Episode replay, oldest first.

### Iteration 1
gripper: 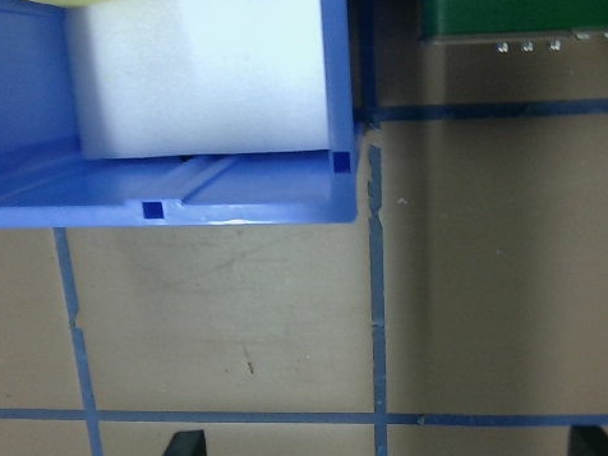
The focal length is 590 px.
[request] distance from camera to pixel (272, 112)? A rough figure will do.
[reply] Depth: 383mm.
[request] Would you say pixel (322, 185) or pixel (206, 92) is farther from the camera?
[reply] Farther: pixel (206, 92)
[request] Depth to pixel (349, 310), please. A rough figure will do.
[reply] Close to 449mm.

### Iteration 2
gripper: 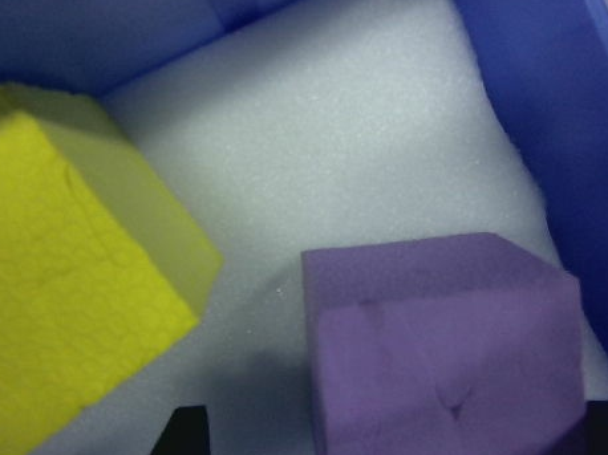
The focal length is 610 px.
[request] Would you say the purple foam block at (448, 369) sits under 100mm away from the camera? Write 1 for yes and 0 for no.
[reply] 0

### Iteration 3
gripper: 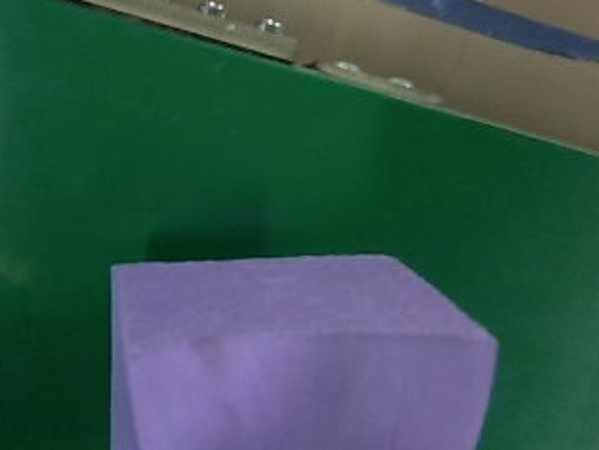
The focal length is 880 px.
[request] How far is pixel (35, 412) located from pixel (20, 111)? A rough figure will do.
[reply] Close to 71mm.
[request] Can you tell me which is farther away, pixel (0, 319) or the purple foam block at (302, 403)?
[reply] Pixel (0, 319) lies farther out.

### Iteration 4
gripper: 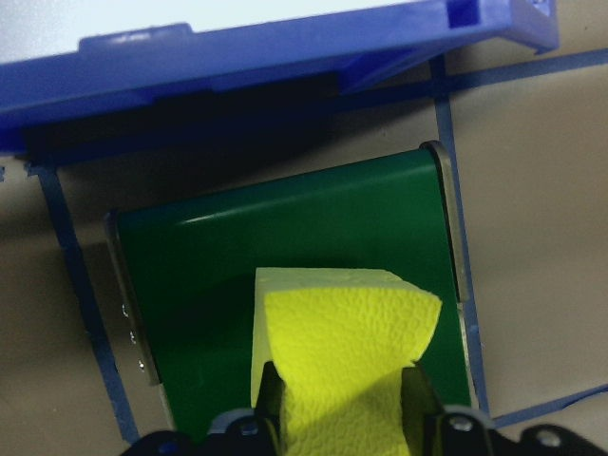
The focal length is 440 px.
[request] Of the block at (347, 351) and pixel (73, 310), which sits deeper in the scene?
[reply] I'd go with pixel (73, 310).
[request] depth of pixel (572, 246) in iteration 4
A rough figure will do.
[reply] Looks like 309mm.
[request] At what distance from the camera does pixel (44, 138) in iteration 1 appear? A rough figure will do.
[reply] Depth: 365mm.
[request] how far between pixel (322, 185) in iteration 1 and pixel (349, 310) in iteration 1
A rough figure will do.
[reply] I'd say 151mm.
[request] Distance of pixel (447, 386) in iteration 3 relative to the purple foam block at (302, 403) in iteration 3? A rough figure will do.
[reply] 22mm or so.
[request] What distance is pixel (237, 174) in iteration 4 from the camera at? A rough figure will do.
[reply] About 264mm from the camera.
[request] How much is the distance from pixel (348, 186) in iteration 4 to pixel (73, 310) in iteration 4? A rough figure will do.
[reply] About 180mm apart.
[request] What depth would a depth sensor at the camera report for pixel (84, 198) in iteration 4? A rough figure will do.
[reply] It's about 251mm away.
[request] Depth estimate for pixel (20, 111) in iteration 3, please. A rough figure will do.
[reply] Depth: 199mm.
